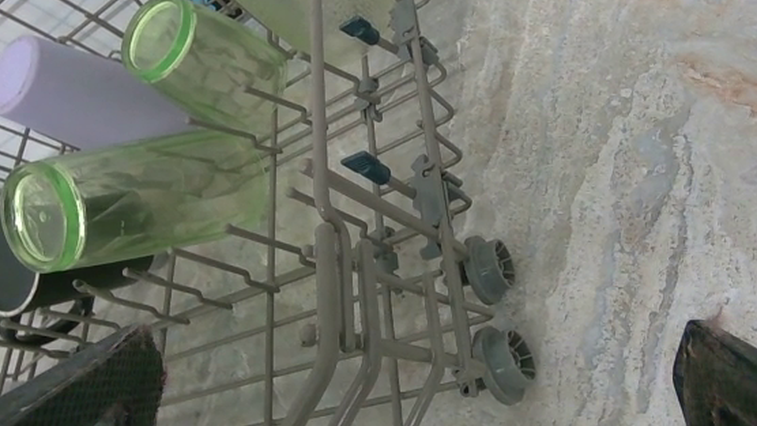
Sideways distance, fingertips to the green tumblers (centimetres)? Round it. Digits only. Count left as positive.

16

How far forward, along the gripper's axis, is the green tumblers from the tips of the jaws (centimetres)? Round it. Digits only.

20

